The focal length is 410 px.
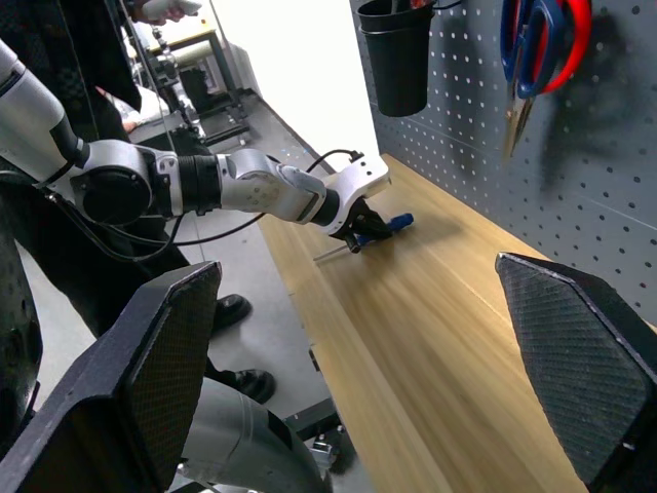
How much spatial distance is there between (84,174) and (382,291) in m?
0.333

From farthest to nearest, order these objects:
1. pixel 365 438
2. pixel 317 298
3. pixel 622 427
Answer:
pixel 317 298 → pixel 365 438 → pixel 622 427

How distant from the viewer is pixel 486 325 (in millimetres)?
408

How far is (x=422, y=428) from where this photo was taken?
0.340m

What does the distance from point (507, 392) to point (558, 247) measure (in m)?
0.179

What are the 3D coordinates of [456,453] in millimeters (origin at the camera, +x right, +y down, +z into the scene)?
(104, 162, 316)

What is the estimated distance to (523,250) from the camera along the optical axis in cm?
48.0

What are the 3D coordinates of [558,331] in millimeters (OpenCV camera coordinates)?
(45, 16, 78)

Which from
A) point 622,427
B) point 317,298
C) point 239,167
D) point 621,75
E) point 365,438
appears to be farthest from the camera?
point 317,298

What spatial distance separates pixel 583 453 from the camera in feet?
0.235

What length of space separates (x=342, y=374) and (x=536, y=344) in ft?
1.111

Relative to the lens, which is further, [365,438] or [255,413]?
[255,413]

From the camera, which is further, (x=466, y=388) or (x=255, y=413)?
(x=255, y=413)

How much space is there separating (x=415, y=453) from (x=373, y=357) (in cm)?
10.6

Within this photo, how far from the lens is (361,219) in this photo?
1.784 ft

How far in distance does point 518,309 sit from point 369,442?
292 mm

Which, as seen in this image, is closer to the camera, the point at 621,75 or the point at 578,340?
the point at 578,340

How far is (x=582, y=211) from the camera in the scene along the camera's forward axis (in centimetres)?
38.0

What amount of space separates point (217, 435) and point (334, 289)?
8.47 inches

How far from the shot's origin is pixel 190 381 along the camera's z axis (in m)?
0.080

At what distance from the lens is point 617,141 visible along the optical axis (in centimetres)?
31.4

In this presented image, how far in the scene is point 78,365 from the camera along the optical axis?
0.064m

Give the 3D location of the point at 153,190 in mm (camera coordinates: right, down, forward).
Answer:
(-167, -55, 397)
